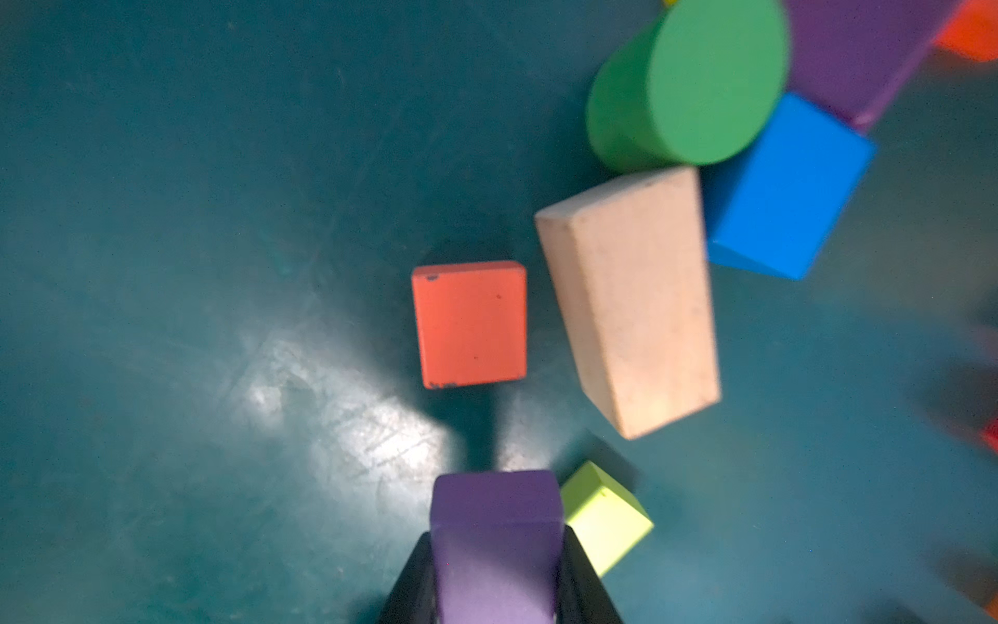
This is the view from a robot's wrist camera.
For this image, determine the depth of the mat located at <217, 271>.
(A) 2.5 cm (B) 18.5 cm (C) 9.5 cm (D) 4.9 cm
C
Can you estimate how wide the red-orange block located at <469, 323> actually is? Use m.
0.030 m
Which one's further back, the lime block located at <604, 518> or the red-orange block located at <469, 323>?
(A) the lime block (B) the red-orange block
A
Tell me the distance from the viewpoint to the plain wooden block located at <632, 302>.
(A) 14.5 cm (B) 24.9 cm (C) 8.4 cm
C
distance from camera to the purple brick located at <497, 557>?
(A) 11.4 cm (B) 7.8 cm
B
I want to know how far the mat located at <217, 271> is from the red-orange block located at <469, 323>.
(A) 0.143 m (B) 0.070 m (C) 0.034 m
B
